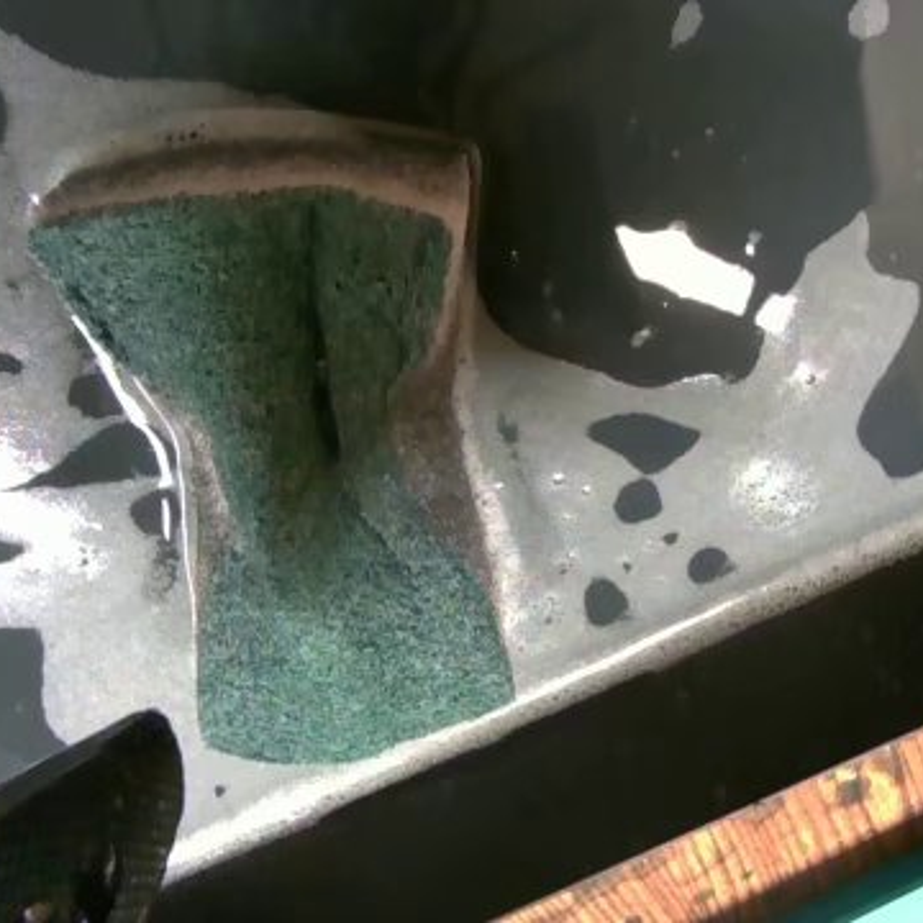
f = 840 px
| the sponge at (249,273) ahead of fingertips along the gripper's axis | 23 millimetres |
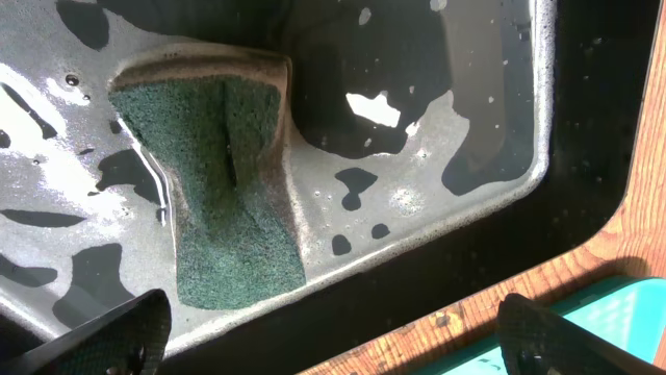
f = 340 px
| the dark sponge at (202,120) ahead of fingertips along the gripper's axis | 22 millimetres |
